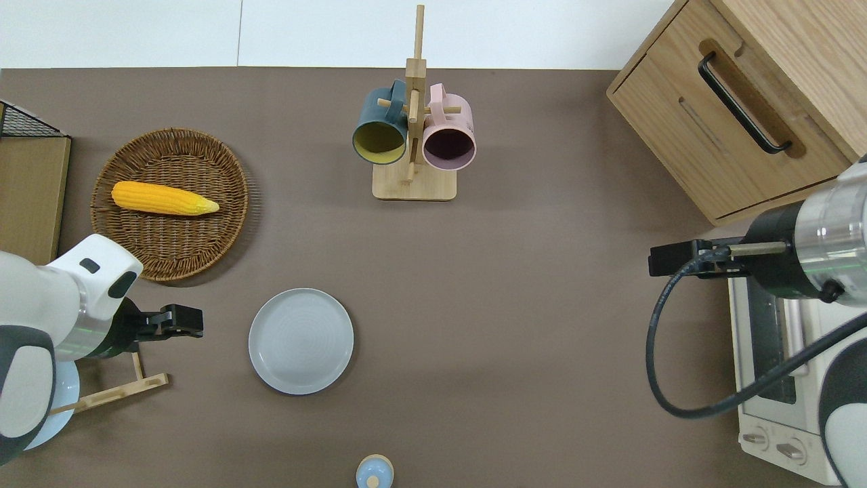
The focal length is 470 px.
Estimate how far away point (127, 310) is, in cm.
51.9
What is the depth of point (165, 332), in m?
0.586
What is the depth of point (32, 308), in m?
0.391
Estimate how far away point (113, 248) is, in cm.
48.5
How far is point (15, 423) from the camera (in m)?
0.359
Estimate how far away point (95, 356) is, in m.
0.505
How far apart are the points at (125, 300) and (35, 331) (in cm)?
14.3
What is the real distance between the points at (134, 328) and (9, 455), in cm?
18.1
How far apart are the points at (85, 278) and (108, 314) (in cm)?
4.1
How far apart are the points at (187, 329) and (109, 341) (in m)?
0.109
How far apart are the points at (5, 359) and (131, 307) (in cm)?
17.9
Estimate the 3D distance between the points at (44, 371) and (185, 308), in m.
0.197
